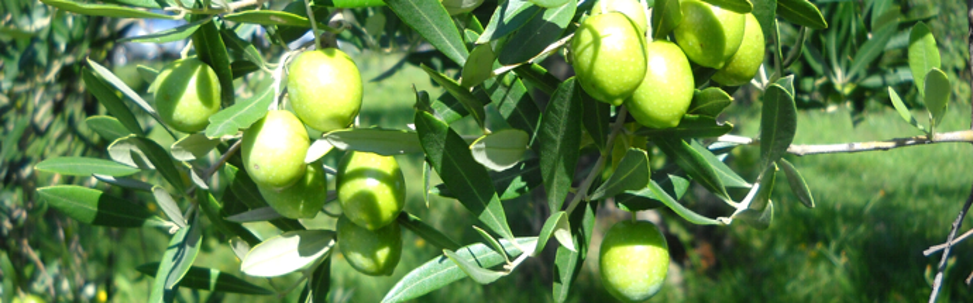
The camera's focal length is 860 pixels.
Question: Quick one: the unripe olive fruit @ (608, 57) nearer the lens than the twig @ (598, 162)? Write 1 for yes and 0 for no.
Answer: 1

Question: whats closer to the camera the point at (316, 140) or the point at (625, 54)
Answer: the point at (625, 54)

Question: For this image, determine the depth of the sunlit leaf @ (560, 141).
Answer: 22.4 centimeters

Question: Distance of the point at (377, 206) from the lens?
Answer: 23.8 centimeters

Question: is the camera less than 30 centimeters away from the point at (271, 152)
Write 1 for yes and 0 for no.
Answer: 1

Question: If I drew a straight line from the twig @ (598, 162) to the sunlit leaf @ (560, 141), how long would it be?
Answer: 2.2 centimeters

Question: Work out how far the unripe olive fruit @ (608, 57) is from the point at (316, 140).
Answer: 8.2 centimeters

